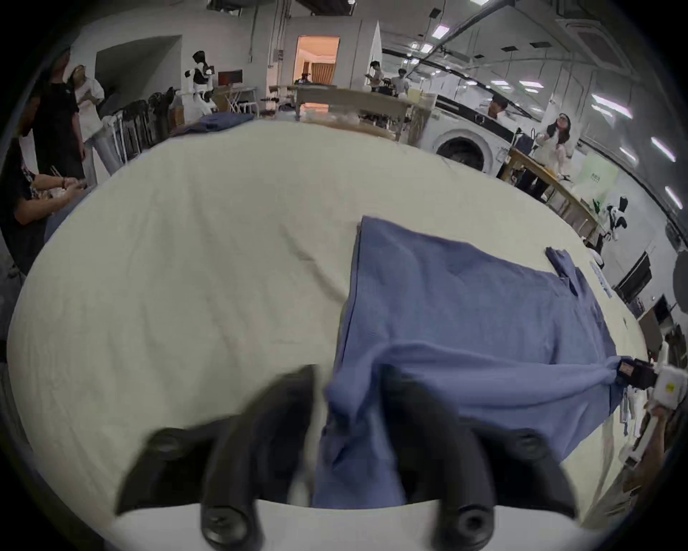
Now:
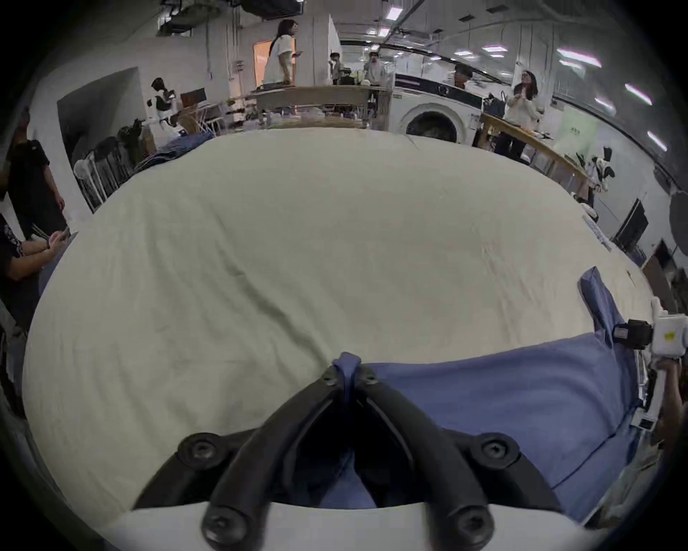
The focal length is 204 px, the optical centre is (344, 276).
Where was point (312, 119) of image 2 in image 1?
[347, 122]
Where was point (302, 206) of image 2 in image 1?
[356, 205]
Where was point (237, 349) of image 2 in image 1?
[297, 326]
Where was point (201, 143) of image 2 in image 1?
[242, 122]
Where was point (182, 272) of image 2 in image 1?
[234, 241]
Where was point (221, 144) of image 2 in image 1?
[259, 128]
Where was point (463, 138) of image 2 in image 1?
[489, 168]
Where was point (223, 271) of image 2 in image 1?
[281, 249]
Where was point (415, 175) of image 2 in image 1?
[451, 198]
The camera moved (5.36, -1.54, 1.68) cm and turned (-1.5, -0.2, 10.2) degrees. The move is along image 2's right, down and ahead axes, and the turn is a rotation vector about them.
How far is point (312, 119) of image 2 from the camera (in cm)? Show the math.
Match in image 1: (347, 122)
Lens distortion: too large to triangulate
Estimated depth ≈ 133.2 cm
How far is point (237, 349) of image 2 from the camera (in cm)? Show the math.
Match in image 1: (297, 326)
Lens distortion: too large to triangulate
Estimated depth ≈ 13.6 cm
